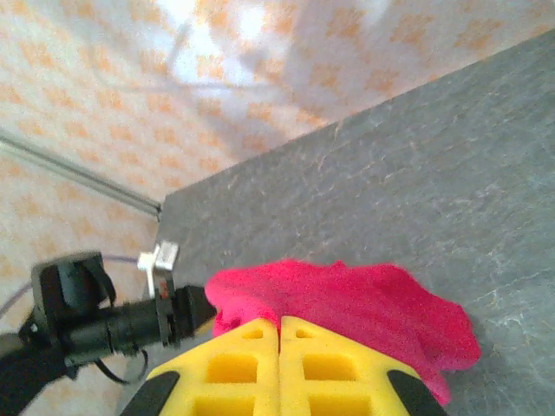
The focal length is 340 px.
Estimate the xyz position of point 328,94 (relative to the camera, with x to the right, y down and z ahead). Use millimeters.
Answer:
(82, -193, 588)

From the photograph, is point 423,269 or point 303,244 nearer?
point 423,269

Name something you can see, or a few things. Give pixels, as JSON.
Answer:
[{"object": "shirt", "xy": [355, 299]}]

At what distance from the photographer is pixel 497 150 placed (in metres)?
0.433

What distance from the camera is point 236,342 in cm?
7.5

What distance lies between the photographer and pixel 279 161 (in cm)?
69.4

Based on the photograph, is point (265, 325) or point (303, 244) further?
point (303, 244)

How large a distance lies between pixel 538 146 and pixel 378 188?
20.4 centimetres

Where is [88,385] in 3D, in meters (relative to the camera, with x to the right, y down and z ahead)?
(-0.429, 0.402, 0.748)

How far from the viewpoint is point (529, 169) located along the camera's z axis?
40.1 centimetres

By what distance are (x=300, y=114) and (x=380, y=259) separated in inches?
12.29

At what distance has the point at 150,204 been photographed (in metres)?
0.963

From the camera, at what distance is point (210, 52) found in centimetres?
52.8

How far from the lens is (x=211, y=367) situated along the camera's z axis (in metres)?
0.069

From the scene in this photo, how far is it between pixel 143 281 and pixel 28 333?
22.46 inches

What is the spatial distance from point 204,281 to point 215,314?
0.917ft

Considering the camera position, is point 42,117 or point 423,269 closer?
point 423,269

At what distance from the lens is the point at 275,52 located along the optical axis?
0.522 meters
